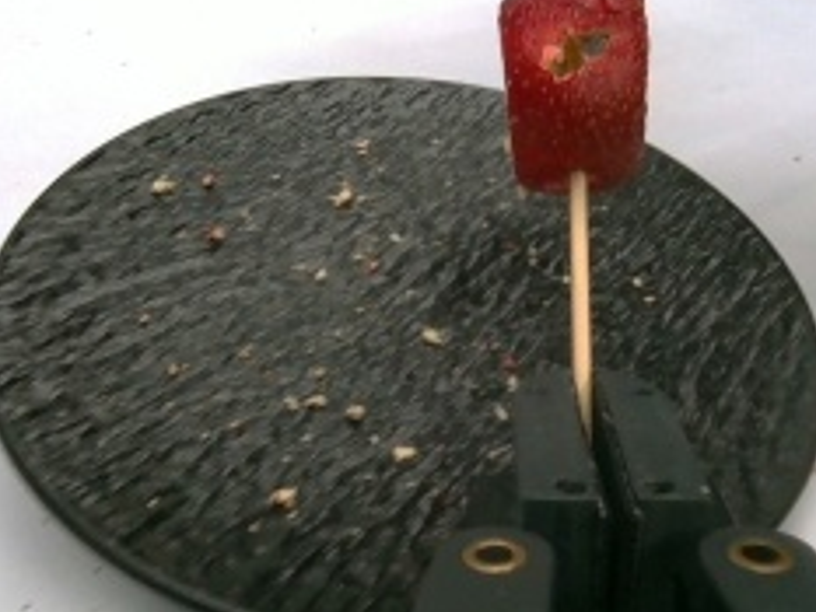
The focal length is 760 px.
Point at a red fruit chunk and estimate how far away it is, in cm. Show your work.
Location: (572, 26)
Edges: (506, 82), (646, 82)
Span in pixels = 646 − 506 = 140 px
True span ≈ 1.9 cm
Depth = focal length × true span ÷ span in pixels = 760 × 1.9 ÷ 140 = 10.3 cm
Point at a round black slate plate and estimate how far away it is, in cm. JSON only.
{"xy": [173, 337], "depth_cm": 18.3}
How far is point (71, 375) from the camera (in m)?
0.16
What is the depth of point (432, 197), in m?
0.24
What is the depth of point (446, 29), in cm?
35.1
